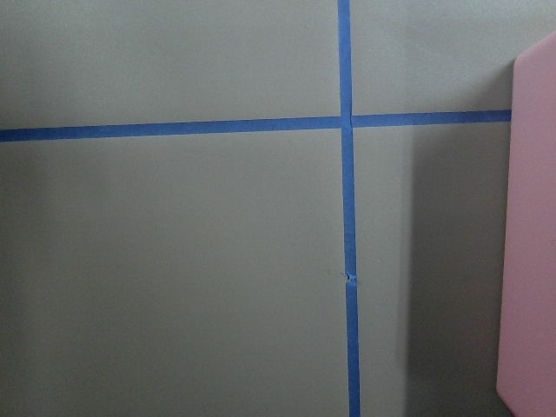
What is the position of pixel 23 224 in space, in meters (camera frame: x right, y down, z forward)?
(-0.217, 0.012, 0.344)

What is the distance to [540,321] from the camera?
0.950ft

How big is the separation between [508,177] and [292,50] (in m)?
0.21

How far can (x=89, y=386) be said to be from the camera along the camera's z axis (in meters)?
0.36

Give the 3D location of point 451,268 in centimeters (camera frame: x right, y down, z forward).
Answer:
(15.0, 5.0, 35.1)

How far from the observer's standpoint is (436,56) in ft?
1.10

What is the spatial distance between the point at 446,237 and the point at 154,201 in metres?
0.25

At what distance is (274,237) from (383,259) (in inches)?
3.80

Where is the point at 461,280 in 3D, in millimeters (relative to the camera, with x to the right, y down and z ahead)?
(160, 60, 352)

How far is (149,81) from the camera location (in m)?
0.34

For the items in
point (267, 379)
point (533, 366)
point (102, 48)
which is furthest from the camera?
point (267, 379)

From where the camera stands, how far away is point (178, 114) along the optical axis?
0.34m

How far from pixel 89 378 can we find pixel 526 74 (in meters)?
0.44

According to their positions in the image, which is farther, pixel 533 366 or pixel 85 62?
pixel 85 62

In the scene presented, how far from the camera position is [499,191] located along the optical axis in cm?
34.6

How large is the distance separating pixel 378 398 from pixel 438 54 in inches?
11.88

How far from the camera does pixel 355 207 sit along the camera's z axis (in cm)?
34.6

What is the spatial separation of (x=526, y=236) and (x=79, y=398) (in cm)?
39.9

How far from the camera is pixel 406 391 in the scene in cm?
36.0

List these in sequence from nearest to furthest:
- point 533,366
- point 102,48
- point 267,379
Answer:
point 533,366 → point 102,48 → point 267,379

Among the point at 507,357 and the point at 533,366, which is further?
the point at 507,357

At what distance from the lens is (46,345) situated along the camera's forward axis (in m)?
0.35
